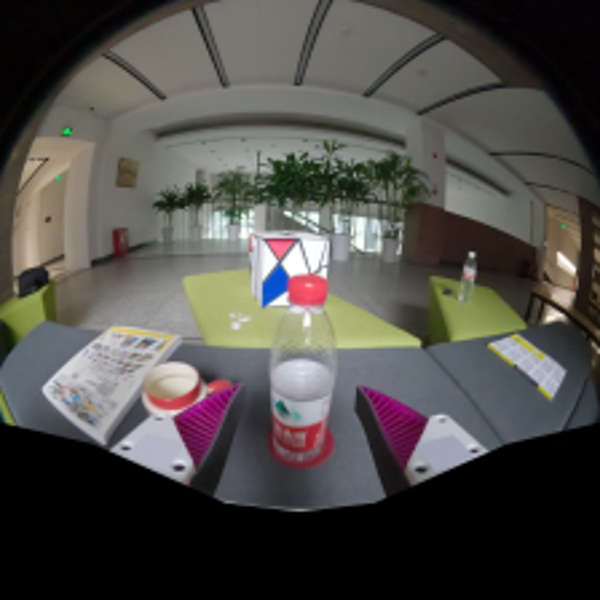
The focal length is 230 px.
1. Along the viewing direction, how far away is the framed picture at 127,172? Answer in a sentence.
The photo places the framed picture at 127,172 at a depth of 3.333 m.
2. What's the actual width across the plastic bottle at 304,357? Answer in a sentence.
A gripper closing on the plastic bottle at 304,357 needs an opening of about 0.057 m.
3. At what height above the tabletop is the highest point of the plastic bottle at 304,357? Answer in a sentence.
The top of the plastic bottle at 304,357 is 0.226 m above the tabletop.
